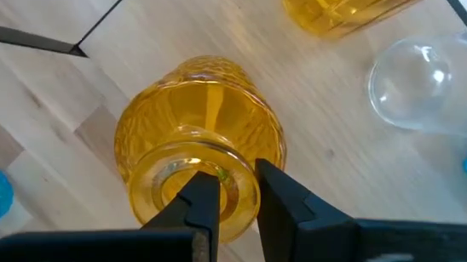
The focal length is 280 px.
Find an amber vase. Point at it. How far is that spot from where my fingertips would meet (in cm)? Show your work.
Where the fingertips would meet: pixel (236, 172), depth ≈ 10.9 cm
Amber vase: pixel (203, 143), depth ≈ 9.0 cm
Forward = object depth − fingertip depth = 9.0 − 10.9 = -1.9 cm
Right of the fingertips ≈ -1.3 cm
Down from the fingertips ≈ -1.3 cm
Total distance = √(forward² + right² + down²) = √((-1.9)² + (-1.3)² + (-1.3)²) = 2.6 cm
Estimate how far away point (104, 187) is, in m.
0.252
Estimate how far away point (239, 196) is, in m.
0.090
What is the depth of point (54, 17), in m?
0.226
